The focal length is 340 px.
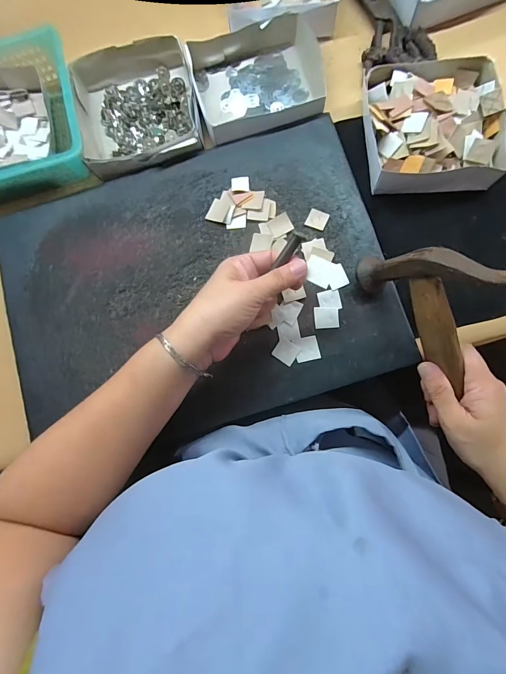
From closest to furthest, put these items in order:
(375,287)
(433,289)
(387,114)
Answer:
(433,289) → (375,287) → (387,114)

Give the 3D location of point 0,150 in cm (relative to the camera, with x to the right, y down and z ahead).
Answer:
(-29.4, -21.8, 39.4)

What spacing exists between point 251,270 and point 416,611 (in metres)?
0.246

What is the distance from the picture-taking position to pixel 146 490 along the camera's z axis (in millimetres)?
223

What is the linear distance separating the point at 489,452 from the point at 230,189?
35.1 centimetres

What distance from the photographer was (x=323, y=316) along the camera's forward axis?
34.5 cm

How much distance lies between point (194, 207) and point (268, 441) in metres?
0.260

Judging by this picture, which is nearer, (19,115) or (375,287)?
(375,287)

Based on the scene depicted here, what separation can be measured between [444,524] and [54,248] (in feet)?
1.419

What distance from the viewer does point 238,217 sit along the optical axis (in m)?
0.364

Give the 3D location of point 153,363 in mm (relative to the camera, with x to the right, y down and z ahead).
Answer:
(-78, 21, 264)

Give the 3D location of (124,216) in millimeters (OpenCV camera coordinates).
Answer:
(-145, -136, 379)

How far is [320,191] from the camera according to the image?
14.38 inches

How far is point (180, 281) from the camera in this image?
0.366 meters

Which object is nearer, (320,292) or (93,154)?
(320,292)

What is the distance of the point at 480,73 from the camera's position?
1.215 ft

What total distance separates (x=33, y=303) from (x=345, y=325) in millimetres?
338

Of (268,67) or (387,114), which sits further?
(268,67)

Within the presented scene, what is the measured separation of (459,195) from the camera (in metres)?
0.381

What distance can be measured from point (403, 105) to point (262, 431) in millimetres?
370

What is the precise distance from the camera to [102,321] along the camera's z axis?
363 mm

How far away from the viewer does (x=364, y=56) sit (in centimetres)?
40.0

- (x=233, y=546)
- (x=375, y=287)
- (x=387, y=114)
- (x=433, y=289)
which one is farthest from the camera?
(x=387, y=114)
